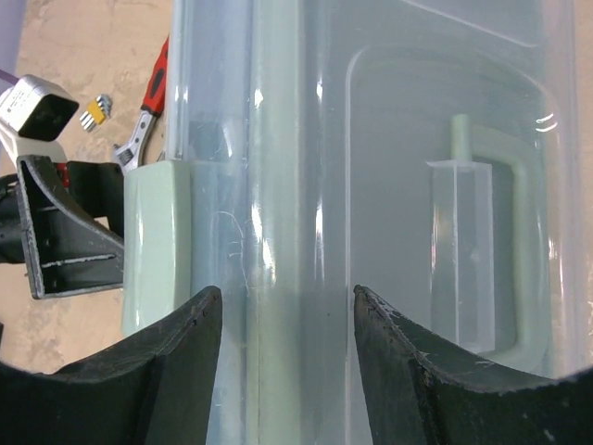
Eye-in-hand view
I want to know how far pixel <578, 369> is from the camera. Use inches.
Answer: 12.3
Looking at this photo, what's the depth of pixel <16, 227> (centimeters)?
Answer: 29.5
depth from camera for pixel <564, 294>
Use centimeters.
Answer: 31.7
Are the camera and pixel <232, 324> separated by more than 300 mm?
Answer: no
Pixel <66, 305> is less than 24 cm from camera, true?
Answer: no
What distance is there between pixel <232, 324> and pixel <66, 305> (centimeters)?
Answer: 52.4
